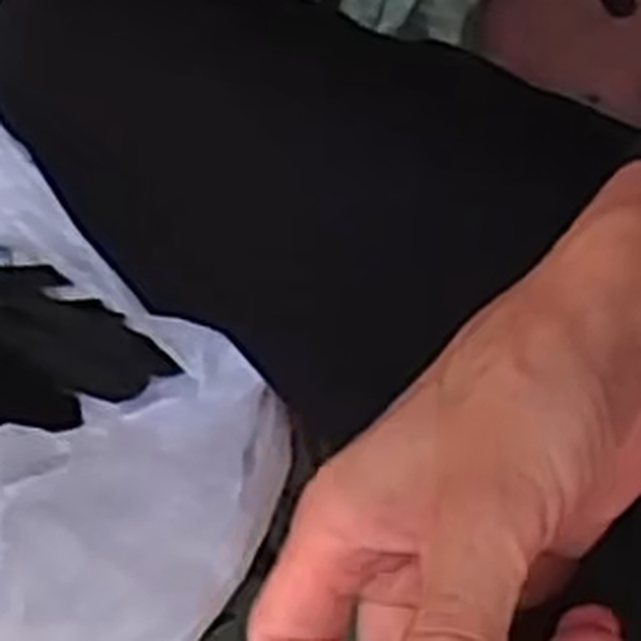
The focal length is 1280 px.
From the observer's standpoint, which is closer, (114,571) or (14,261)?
(114,571)

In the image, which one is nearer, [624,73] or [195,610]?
[195,610]

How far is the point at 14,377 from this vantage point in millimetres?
610

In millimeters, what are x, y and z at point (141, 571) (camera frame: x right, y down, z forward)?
(-63, 89, 456)

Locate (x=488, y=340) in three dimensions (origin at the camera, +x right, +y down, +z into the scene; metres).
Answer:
(0.037, 0.004, 0.278)

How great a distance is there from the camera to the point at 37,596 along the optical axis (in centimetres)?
44.3

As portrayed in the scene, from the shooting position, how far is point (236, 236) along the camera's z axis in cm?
51.1

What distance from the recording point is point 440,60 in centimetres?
50.0

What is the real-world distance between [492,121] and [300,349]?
12.2cm

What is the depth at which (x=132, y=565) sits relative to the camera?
0.454 meters

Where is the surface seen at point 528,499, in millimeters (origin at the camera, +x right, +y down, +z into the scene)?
(43, 37, 258)

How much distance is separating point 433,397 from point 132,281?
0.266 meters

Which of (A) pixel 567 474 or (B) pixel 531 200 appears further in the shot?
(B) pixel 531 200

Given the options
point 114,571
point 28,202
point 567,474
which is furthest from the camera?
point 28,202

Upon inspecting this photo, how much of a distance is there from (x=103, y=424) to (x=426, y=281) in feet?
0.469

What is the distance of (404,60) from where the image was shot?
1.650 ft

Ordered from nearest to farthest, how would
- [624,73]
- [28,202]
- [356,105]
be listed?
[356,105] → [28,202] → [624,73]

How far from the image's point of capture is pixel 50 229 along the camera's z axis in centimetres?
54.9

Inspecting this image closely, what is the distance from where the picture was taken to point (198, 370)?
51.7 centimetres

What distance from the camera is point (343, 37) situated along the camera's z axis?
0.513 m

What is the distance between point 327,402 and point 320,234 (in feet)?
0.235

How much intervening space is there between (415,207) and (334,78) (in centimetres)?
6.1

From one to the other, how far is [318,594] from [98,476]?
0.582 feet
